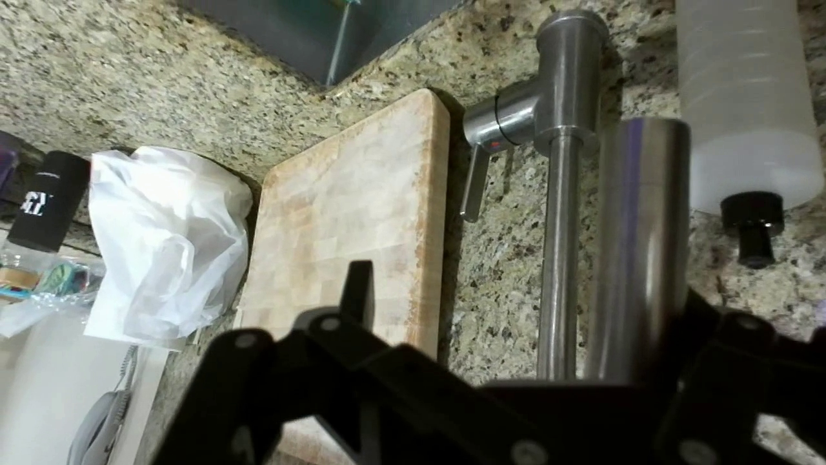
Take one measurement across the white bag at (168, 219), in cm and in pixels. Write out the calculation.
Actual size ≈ 31.5 cm
Edge pixels: (160, 338), (174, 149)
Size in the image = √((174 − 160)² + (338 − 149)²) = 190 px
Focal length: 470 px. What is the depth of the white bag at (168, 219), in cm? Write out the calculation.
Distance = focal length × actual size ÷ size in the image = 470 × 31.5 ÷ 190 = 77.9 cm
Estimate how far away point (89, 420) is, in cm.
111.9
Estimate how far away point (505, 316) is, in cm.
40.7
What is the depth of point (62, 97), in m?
0.633
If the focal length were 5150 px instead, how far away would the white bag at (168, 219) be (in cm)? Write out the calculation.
Distance = focal length × actual size ÷ size in the image = 5150 × 31.5 ÷ 190 = 853.8 cm
